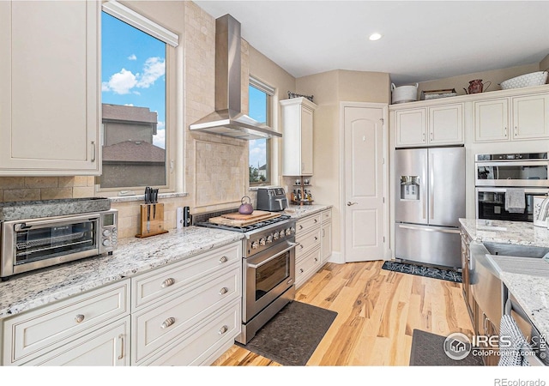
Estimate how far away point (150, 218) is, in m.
1.972
